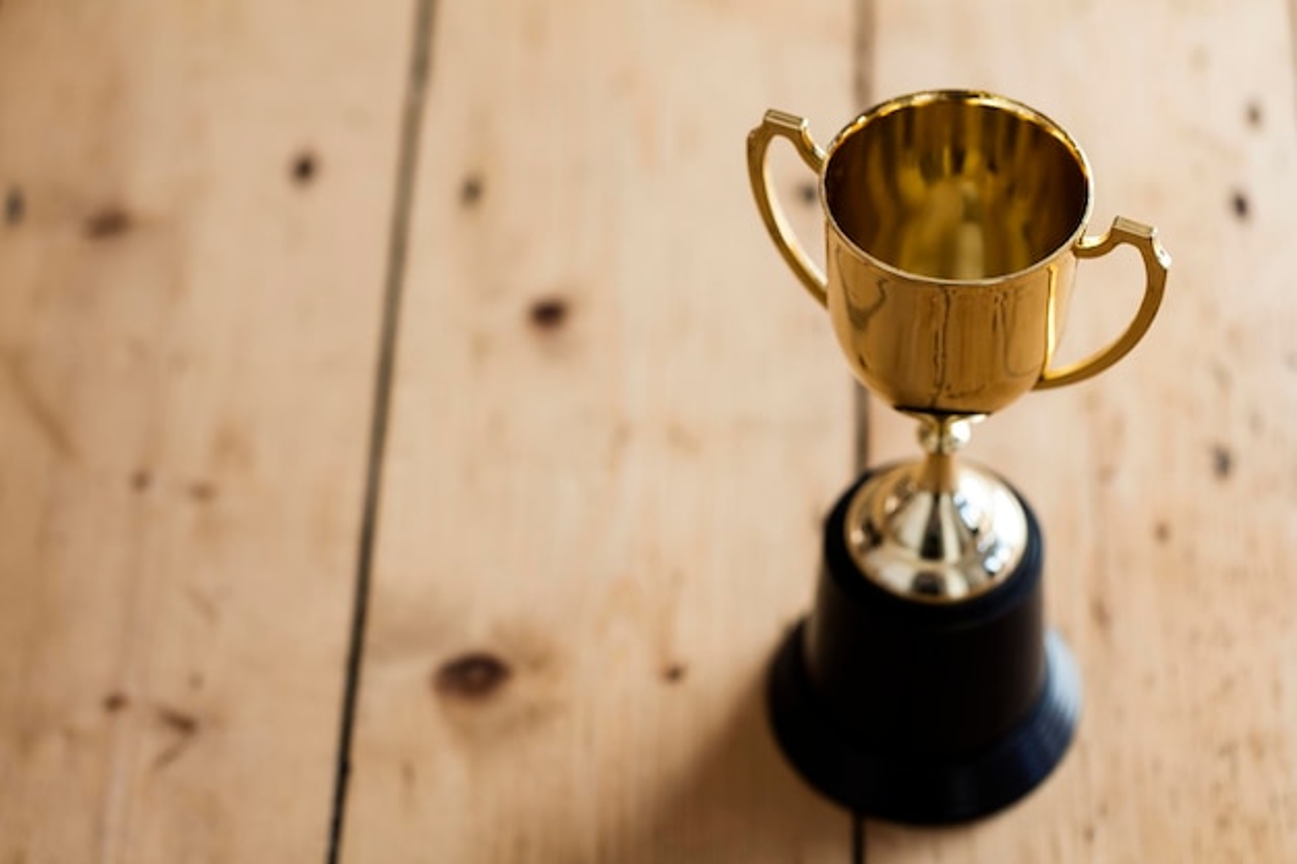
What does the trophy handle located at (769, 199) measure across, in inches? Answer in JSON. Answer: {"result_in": 0.5}
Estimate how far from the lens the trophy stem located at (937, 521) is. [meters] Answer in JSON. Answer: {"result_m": 0.589}
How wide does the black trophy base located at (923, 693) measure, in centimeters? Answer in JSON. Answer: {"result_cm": 6.3}
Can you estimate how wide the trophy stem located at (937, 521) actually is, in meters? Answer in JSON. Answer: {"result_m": 0.038}
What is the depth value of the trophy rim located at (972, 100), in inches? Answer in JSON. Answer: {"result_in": 22.1}
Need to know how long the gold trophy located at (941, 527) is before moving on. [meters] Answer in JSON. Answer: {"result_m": 0.141}
